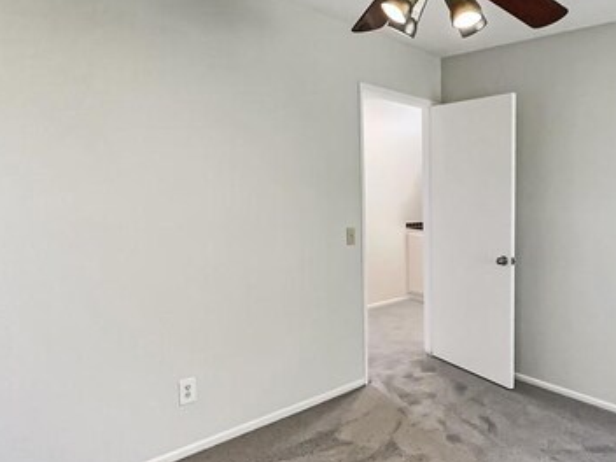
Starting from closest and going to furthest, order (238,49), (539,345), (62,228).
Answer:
(62,228) < (238,49) < (539,345)

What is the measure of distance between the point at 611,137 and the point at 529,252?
908mm

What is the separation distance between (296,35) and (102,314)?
1772mm

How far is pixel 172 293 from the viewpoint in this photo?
2502 mm

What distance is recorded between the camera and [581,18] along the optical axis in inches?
107

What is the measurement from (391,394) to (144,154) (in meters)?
2.04

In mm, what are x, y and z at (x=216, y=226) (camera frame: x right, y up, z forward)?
(-441, 16, 2636)

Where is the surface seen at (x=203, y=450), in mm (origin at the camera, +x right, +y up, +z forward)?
(-509, -1124, 2625)

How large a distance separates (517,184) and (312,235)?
1.48 m

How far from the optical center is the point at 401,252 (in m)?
6.24

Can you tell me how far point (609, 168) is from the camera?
2.77m

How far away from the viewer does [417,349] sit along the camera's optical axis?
4.10 m

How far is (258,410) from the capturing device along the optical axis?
2.83m

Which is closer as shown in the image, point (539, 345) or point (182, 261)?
point (182, 261)

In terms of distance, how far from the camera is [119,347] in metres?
2.37

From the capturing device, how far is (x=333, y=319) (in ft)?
10.3

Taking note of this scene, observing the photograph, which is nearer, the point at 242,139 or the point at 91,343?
the point at 91,343

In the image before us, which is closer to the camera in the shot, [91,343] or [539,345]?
[91,343]

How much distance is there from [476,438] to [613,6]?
2436 mm

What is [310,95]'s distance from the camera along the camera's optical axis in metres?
2.98

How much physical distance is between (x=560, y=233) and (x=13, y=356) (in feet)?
9.68

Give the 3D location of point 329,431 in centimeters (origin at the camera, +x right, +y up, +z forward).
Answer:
(14, -111, 274)

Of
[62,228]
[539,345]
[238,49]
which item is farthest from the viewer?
[539,345]
